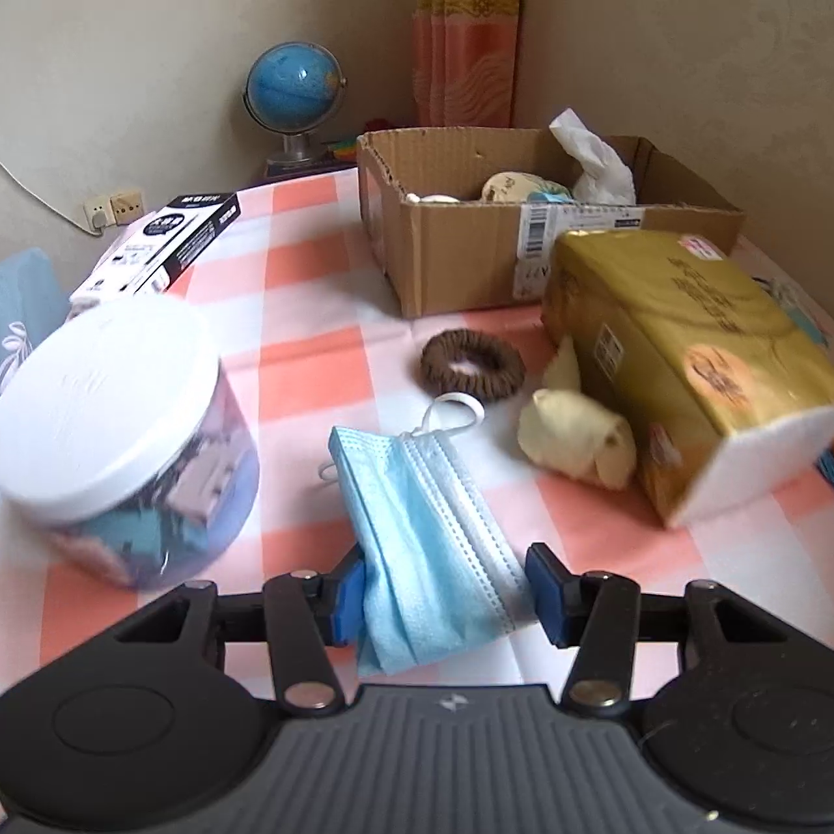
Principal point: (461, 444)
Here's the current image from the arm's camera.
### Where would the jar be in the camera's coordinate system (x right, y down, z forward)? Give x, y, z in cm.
[-9.5, 0.2, 11.5]

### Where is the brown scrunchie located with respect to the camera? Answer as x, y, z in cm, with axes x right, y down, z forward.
[2.1, -2.7, 21.1]

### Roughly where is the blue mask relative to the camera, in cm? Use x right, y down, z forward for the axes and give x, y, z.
[-0.2, 4.1, 12.8]

